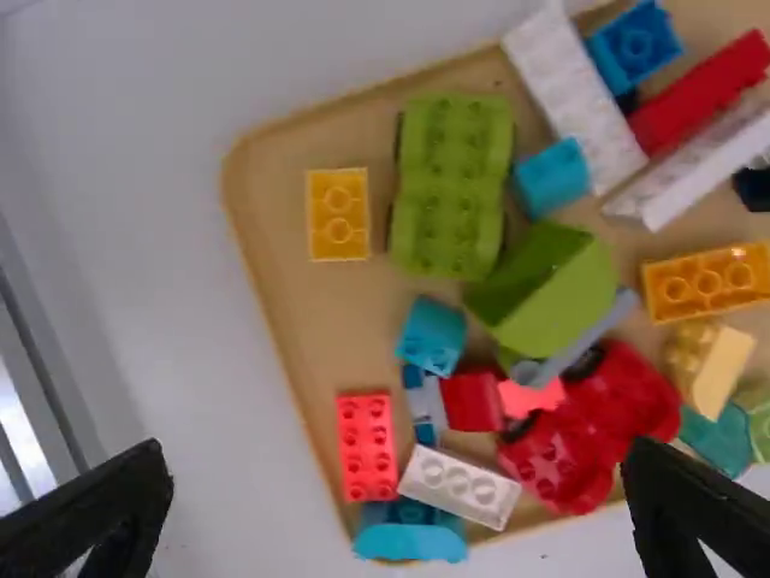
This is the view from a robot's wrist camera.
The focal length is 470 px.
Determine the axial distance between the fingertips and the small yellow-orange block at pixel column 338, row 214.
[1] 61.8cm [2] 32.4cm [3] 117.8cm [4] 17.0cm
[4]
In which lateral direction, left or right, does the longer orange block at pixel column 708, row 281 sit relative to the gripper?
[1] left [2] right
[2]
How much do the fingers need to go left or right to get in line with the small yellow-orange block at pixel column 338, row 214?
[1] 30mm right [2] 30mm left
[2]
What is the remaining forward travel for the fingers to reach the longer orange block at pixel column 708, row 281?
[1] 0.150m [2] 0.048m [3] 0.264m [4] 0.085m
[1]
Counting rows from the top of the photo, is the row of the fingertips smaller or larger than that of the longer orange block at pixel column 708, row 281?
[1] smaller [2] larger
[2]
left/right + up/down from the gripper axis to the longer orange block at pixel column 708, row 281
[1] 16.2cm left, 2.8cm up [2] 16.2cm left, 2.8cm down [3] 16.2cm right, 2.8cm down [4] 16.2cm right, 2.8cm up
[3]
